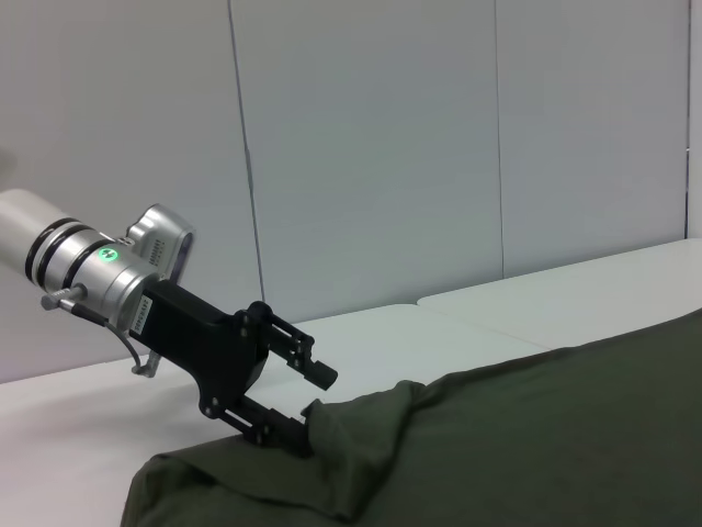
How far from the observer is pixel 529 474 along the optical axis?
43.2 centimetres

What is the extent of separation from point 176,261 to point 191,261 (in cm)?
20.4

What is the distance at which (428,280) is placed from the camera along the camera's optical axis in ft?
3.146

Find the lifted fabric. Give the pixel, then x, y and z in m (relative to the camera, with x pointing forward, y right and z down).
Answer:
[362, 440], at (0.496, 0.004, 0.131)

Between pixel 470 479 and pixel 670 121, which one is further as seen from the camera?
pixel 670 121

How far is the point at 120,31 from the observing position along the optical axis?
2.362ft

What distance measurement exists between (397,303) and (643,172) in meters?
0.505

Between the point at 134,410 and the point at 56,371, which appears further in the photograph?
the point at 56,371

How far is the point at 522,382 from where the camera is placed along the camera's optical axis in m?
0.591

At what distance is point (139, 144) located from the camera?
2.455ft

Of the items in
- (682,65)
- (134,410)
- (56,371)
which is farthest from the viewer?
(682,65)

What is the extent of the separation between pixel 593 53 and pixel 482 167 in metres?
0.264

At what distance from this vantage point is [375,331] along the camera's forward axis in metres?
0.798

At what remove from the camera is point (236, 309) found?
2.718 ft

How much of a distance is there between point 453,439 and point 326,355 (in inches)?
10.23

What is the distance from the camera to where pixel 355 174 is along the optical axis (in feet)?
2.872

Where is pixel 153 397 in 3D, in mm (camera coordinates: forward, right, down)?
(638, -195, 127)

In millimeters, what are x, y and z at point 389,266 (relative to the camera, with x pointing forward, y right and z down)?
(923, 45, 2)
